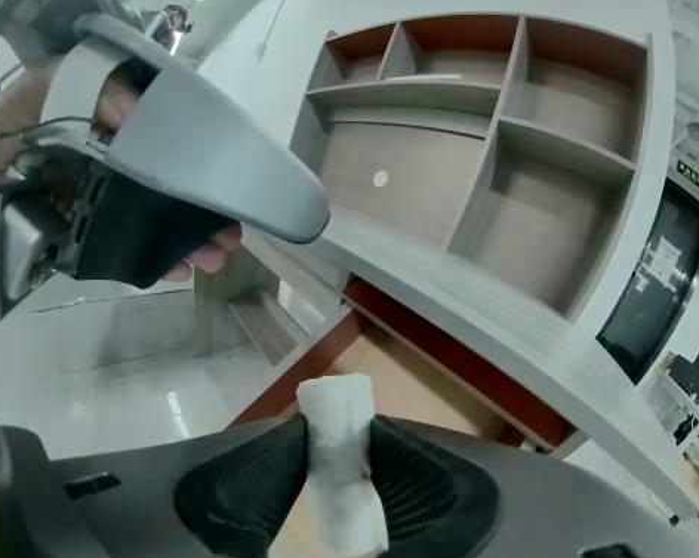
[request] How far does the camera sit from the spot at [391, 190]? No need to be exact.
[reply] roughly 62 cm
[request] Give me the depth of the small white wad. No need to be exact.
[reply] roughly 8 cm
[request] I'd like to know the distance between the spot at [480, 357] and the spot at [434, 230]. No need to be exact.
[reply] roughly 46 cm
